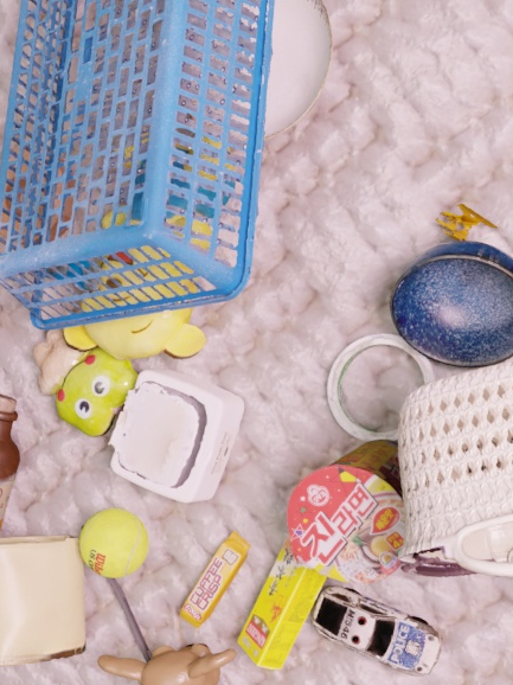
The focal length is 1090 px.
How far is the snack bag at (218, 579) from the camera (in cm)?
100.5
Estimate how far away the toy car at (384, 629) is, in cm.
93.2
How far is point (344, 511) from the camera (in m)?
0.837
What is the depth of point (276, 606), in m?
0.946
